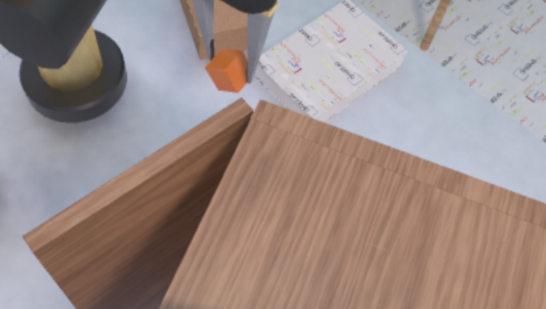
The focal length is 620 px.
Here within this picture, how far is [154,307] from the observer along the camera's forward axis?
2.112 feet

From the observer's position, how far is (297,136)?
0.440 metres

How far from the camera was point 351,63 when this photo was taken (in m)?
0.846

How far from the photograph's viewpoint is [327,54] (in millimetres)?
851

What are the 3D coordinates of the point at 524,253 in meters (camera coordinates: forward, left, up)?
(0.410, -0.162, -0.064)

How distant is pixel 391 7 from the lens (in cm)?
199.2

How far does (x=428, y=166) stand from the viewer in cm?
43.5

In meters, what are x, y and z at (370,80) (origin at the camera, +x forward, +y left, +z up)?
(0.848, -0.131, 0.099)

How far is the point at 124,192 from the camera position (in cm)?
40.8

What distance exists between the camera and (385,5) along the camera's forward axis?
1.993m
